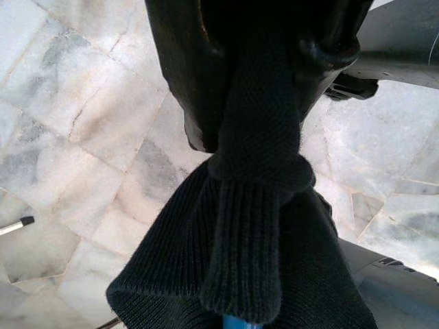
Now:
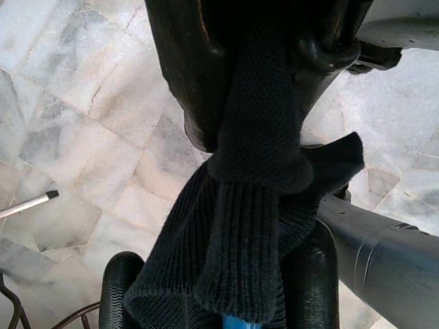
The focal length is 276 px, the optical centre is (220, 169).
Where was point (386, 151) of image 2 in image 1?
[369, 175]
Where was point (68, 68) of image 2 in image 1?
[49, 91]
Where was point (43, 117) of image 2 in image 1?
[21, 140]
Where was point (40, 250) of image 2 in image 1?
[11, 281]
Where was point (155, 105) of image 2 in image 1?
[138, 129]
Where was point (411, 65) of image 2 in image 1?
[388, 93]
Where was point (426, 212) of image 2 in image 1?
[411, 236]
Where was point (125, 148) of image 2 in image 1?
[106, 172]
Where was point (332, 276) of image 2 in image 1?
on the gripper
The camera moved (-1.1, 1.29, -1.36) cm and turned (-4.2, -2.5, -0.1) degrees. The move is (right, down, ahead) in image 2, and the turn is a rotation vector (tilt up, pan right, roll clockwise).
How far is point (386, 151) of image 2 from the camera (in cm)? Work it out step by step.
Match in image 1: (369, 175)
Lens distortion: small
With the camera's turn undone = (369, 175) rotated by (4.2, 2.5, 0.1) degrees = (385, 155)
Shift in y = 155 - 151 = 4 px, too small to triangulate
Depth ~ 72.1 cm
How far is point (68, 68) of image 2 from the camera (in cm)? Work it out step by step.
Match in image 1: (49, 91)
Lens distortion: small
With the camera's turn undone = (49, 91) rotated by (4.2, 2.5, 0.1) degrees = (62, 71)
Shift in x = 62 - 68 = -6 px, too small to triangulate
Depth ~ 76.1 cm
